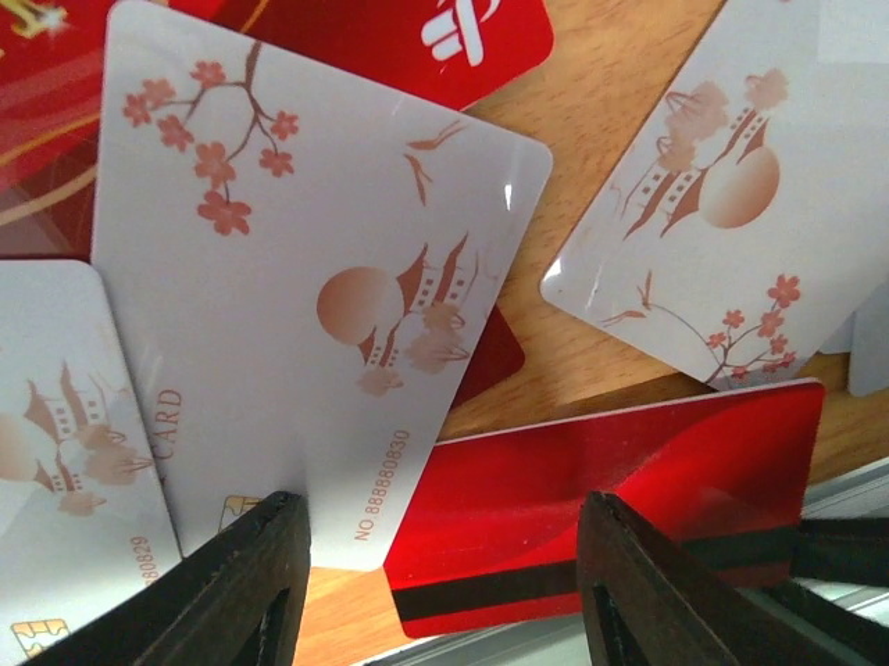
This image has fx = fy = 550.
1. The white blossom-printed credit card at pixel 310,228 is not as close as the red VIP card at pixel 711,468 to which side edge of the photo, left or right?
right
2. Measuring the red VIP card at pixel 711,468's sideways offset from the gripper along the camera's left-to-right axis, is it negative or positive?
positive
